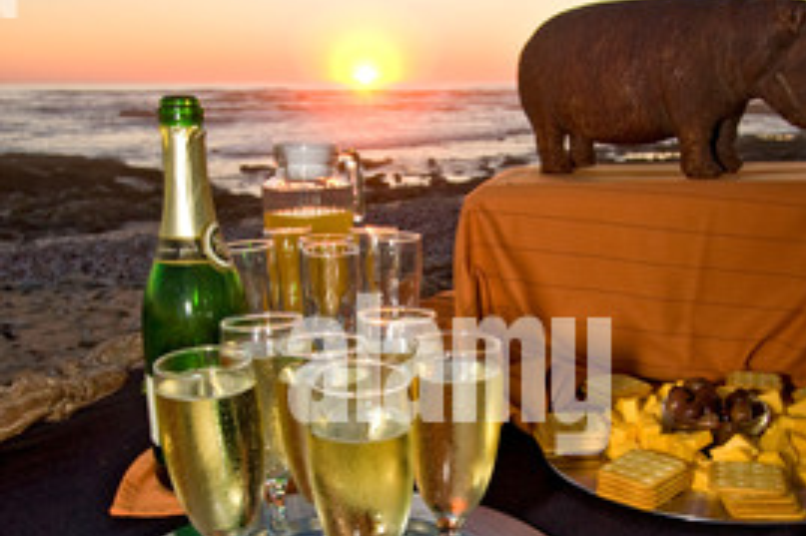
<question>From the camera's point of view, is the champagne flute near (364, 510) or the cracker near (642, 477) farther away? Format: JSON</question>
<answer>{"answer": "cracker"}</answer>
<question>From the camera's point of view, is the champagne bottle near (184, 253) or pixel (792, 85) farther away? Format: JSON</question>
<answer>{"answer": "pixel (792, 85)"}</answer>
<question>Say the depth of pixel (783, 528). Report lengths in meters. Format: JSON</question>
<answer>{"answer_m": 0.735}</answer>
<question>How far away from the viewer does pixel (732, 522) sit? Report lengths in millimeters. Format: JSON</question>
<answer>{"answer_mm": 731}</answer>
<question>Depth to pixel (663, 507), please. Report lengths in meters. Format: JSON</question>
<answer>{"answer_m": 0.757}</answer>
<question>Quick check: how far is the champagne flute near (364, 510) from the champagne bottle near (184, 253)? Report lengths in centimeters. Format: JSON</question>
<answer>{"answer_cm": 33.6}</answer>
